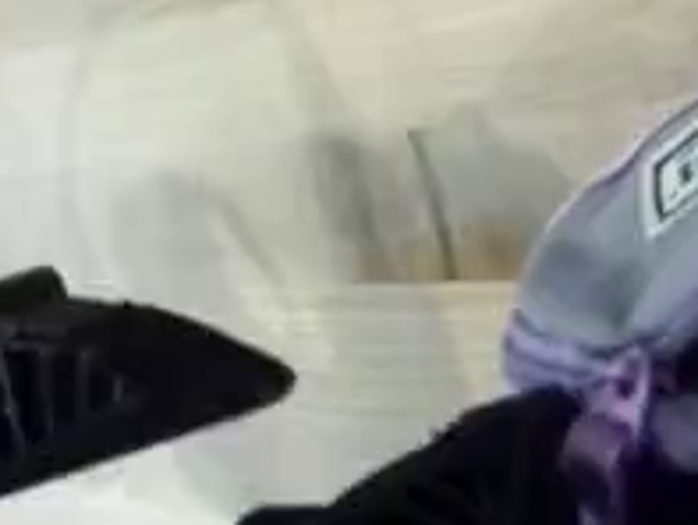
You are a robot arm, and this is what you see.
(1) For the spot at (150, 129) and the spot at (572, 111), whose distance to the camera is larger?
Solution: spot at (150, 129)
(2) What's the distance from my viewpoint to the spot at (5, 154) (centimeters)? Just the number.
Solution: 55.3
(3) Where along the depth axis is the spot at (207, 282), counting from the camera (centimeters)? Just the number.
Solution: 47.5
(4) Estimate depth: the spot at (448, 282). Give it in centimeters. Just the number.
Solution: 38.7
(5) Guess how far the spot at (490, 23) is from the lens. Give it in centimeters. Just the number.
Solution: 34.9
